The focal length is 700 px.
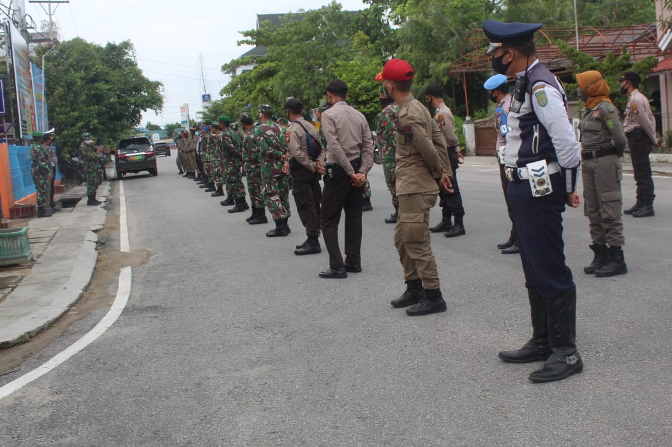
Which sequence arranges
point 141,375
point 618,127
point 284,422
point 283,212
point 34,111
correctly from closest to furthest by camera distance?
point 284,422 < point 141,375 < point 618,127 < point 283,212 < point 34,111

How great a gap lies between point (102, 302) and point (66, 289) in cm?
68

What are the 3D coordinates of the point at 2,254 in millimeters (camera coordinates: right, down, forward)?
(-4303, 394, 9117)

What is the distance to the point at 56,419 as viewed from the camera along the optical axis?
4057 millimetres

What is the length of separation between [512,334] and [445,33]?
30.3 meters

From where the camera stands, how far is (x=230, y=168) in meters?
14.2

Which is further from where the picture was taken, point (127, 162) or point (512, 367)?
point (127, 162)

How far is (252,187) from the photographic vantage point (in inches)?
477

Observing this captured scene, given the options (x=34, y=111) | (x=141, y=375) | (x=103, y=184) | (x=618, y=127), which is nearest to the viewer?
(x=141, y=375)

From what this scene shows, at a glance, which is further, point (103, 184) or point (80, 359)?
point (103, 184)

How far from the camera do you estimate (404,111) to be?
5447mm

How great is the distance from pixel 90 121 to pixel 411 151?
2416 centimetres

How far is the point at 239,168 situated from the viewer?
45.6ft

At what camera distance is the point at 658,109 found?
83.3 feet

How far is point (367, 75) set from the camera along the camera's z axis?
3438 cm

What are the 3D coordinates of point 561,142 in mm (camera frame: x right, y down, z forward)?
(1257, -453, 3915)

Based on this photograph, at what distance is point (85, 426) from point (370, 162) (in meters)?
4.32

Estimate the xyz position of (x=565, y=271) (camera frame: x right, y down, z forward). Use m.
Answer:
(1.32, 0.28, 4.05)

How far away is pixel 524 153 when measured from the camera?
13.3 ft

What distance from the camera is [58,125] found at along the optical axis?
2684 centimetres

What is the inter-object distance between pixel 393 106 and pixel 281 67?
90.6 ft

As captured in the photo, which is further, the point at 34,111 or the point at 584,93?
the point at 34,111

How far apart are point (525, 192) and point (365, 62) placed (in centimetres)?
3506
